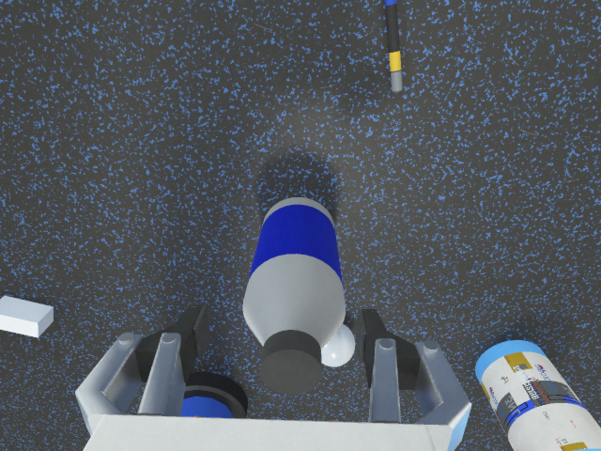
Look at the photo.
camera-to-bottle at pixel column 295, row 294 distance: 0.195 m.
depth of the point at column 207, row 355: 0.375 m.
the block at pixel column 24, row 317 depth from viewpoint: 0.332 m.
